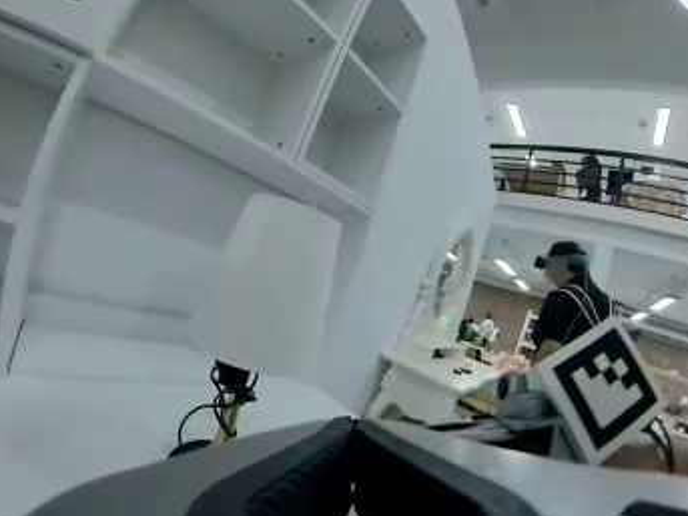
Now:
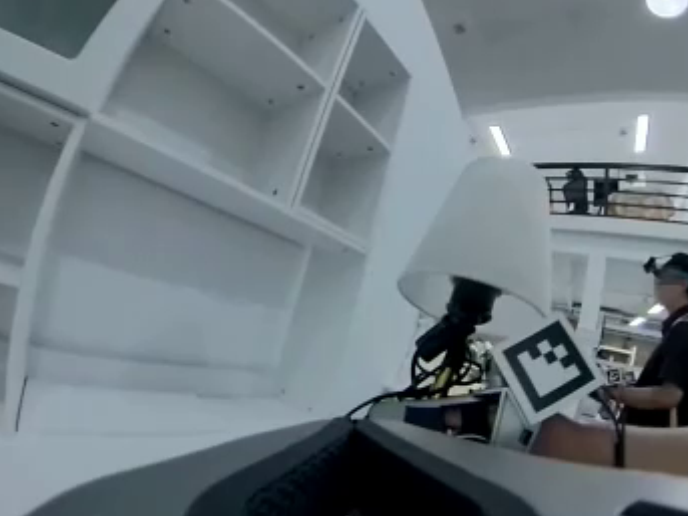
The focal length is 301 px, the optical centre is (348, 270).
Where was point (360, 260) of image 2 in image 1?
[364, 221]
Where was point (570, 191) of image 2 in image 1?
[584, 177]
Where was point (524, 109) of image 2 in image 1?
[544, 90]
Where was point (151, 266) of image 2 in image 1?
[151, 214]
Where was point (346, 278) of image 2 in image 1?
[347, 238]
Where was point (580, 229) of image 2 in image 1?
[591, 217]
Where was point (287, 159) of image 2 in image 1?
[294, 111]
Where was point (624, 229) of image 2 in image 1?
[635, 221]
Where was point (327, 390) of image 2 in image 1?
[325, 350]
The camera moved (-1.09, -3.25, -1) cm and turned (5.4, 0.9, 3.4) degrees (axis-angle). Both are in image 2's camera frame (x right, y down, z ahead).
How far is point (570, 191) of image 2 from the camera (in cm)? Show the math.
Match in image 1: (584, 177)
Lens distortion: too large to triangulate
Depth: about 387.9 cm
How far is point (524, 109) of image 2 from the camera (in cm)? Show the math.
Match in image 1: (544, 90)
Lens distortion: too large to triangulate
Depth: about 429.6 cm
